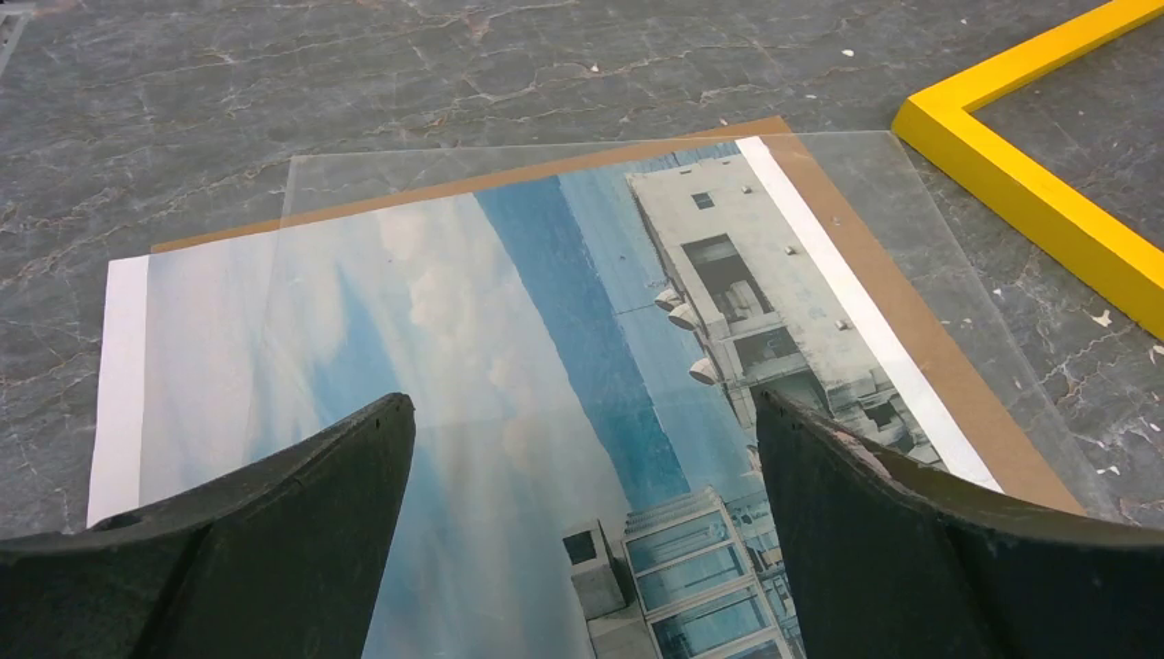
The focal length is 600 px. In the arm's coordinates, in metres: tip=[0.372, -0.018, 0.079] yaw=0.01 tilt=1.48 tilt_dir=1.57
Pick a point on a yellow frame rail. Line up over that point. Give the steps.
Yellow frame rail: pixel (1113, 260)
Where the gripper would land: (579, 493)
Offset right in the image ≈ 0.235 m
Offset up in the image ≈ 0.100 m
Image right, in the arm's axes = (cos(yaw), sin(yaw)) = (cos(0.01), sin(0.01)) = (1.000, 0.010)
Image up, in the arm's axes = (-sin(yaw), cos(yaw)) = (-0.010, 1.000)
Move = offset right * image right + offset up * image up = 0.235 * (1.000, 0.010) + 0.100 * (-0.010, 1.000) = (0.234, 0.102) m
Goal = tip + move = (0.372, -0.018) + (0.234, 0.102) = (0.606, 0.084) m
Length of the move = sqrt(0.234^2 + 0.102^2) = 0.255 m
Lined up before the move (within 0.02 m)? 0.255 >= 0.02, so no
